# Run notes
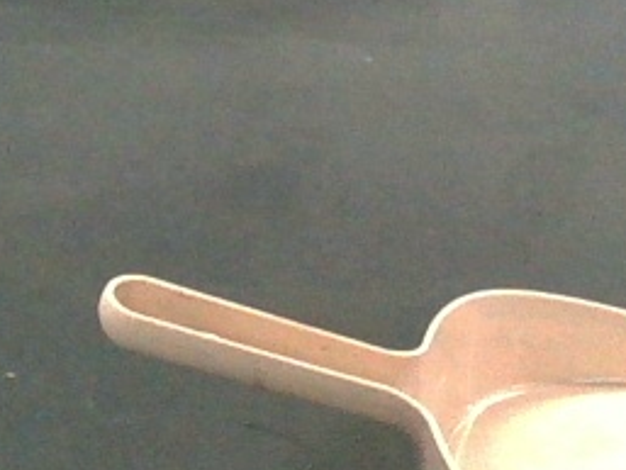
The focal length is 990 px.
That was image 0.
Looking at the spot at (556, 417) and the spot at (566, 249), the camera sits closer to the spot at (556, 417).
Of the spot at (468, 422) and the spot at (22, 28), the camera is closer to the spot at (468, 422).
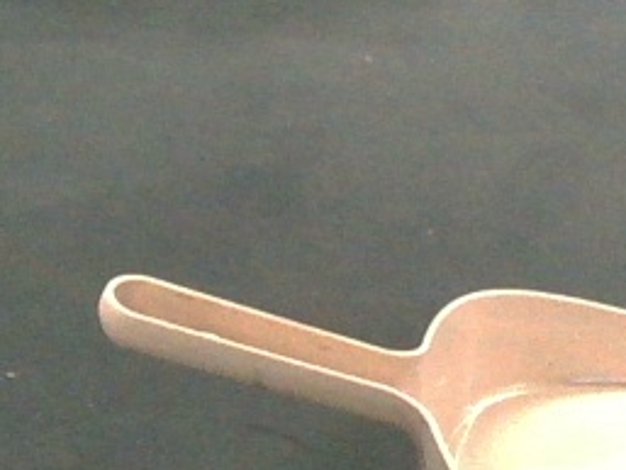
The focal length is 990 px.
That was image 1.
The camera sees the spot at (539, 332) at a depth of 477 mm.
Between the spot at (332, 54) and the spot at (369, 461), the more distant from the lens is the spot at (332, 54).
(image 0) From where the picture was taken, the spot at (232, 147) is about 809 mm away.
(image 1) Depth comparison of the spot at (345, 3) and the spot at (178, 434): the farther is the spot at (345, 3).
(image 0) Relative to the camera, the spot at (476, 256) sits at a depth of 634 mm.
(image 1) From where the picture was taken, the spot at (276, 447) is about 437 mm away.
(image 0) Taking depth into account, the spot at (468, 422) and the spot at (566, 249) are 240 mm apart.
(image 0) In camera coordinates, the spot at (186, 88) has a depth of 968 mm.
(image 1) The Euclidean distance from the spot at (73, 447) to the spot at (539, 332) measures 227 mm.
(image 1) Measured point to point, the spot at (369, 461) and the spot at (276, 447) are 43 mm apart.
